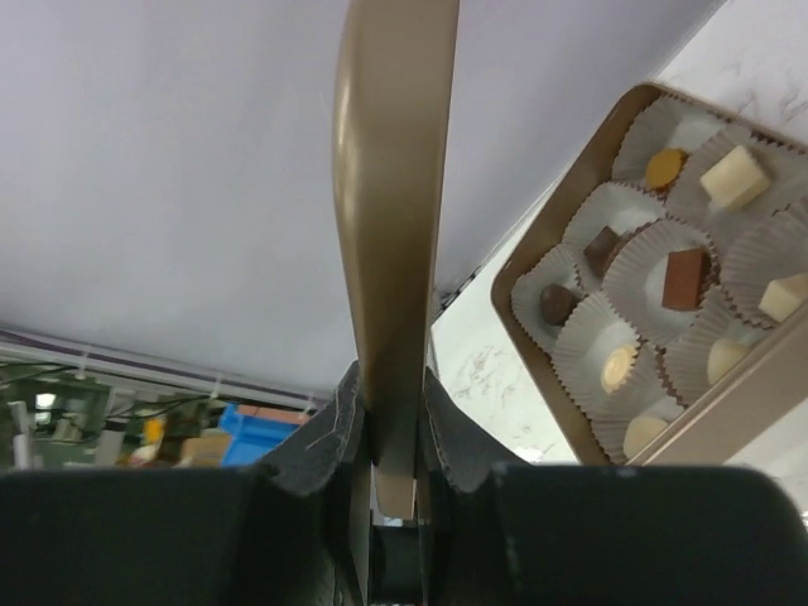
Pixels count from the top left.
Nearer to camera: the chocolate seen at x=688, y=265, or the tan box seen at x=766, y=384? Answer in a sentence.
Between the chocolate seen at x=688, y=265 and the tan box seen at x=766, y=384, the one that comes first in depth is the tan box.
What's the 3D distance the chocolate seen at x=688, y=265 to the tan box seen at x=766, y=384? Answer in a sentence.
The actual distance between the chocolate seen at x=688, y=265 and the tan box seen at x=766, y=384 is close to 8.9cm.
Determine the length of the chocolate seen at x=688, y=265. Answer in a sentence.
End to end, the chocolate seen at x=688, y=265 spans about 3.8cm.
